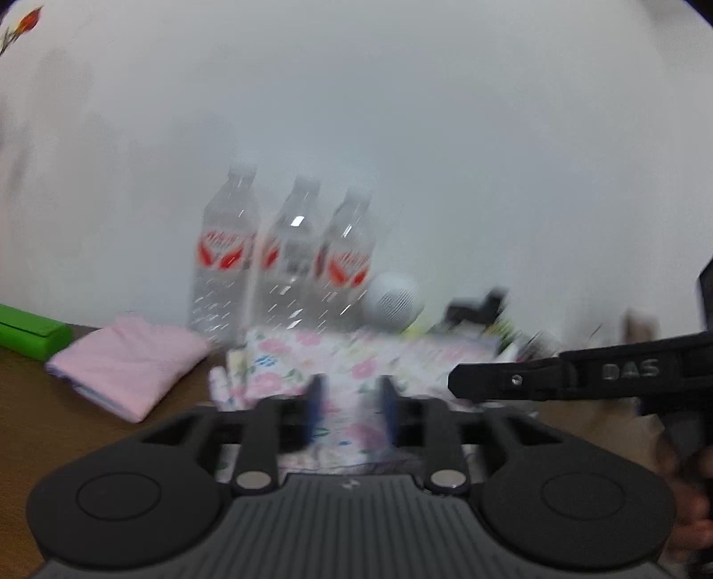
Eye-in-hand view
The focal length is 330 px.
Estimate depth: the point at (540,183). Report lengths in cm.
50.4 centimeters

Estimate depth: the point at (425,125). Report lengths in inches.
16.3 inches

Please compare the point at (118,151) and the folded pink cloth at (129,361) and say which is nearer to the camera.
The folded pink cloth at (129,361)

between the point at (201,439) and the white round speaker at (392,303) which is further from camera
The white round speaker at (392,303)

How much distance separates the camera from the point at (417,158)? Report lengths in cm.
42.5 centimeters

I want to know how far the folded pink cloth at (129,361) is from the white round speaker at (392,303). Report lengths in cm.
30.8 centimeters

